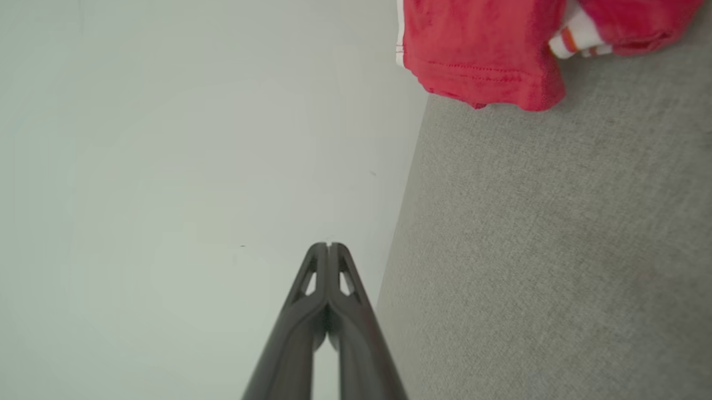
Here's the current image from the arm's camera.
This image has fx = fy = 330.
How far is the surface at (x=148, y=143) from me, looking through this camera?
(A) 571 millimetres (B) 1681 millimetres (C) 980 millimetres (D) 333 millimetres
A
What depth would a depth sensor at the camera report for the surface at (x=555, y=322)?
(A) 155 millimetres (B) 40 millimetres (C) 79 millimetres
A
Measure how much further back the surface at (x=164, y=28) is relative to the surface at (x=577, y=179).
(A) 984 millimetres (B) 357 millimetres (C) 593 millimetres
B
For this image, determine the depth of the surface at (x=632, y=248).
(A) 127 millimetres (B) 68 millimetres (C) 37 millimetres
A
